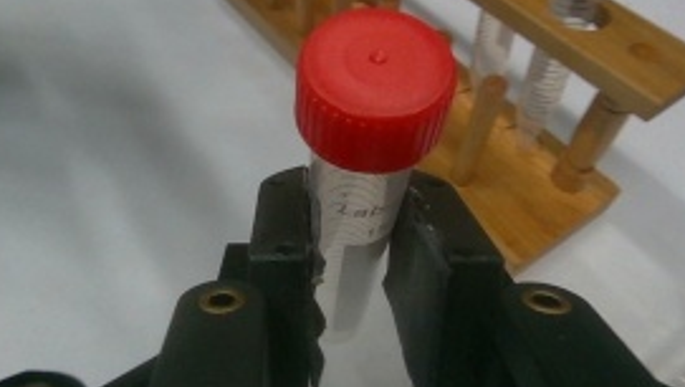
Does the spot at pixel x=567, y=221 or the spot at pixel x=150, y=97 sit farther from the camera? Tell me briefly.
It would be the spot at pixel x=150, y=97.
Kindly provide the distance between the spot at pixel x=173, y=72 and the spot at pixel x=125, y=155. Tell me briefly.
~6.3 centimeters
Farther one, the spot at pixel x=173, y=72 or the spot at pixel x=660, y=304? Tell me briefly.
I'd go with the spot at pixel x=173, y=72.
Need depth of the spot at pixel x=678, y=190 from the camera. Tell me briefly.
Its depth is about 27.3 centimeters.
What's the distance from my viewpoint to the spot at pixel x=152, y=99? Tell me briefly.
Maybe 28.5 centimeters.
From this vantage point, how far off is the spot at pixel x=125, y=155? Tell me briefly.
26.1 centimeters from the camera.
